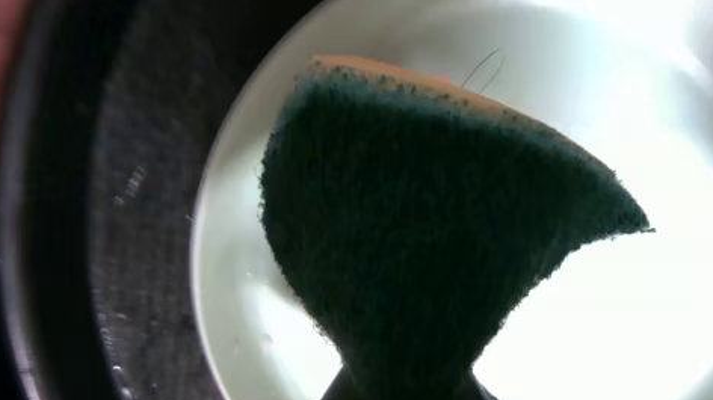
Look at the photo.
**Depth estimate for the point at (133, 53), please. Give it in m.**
It's roughly 0.144 m from the lens.

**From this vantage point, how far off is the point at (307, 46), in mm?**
Looks like 142 mm.

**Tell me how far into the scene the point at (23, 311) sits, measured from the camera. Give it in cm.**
I'd estimate 15.8 cm.

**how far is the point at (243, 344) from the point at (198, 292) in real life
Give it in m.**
Looks like 0.023 m.

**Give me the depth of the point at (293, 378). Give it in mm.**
167 mm or so.

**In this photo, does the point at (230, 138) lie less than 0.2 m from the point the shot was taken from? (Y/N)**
Y.

